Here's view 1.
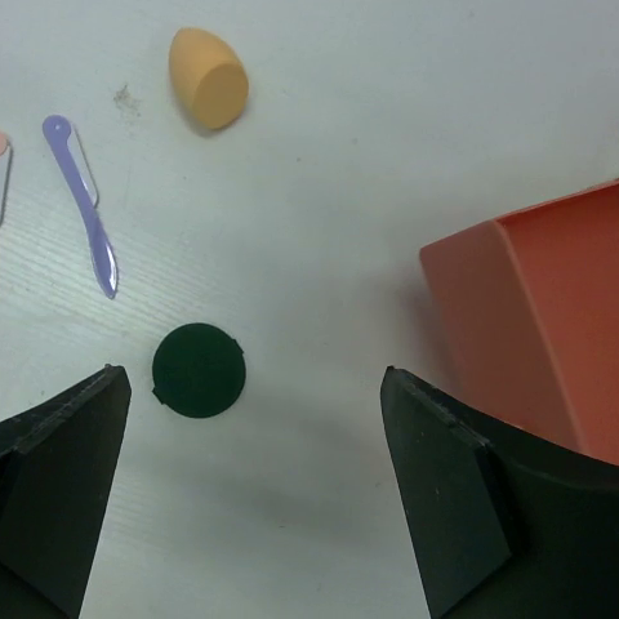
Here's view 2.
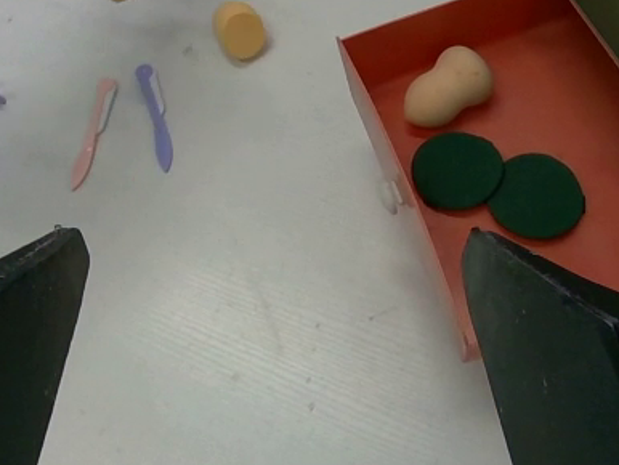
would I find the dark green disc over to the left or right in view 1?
Left.
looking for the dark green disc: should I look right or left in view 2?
Right.
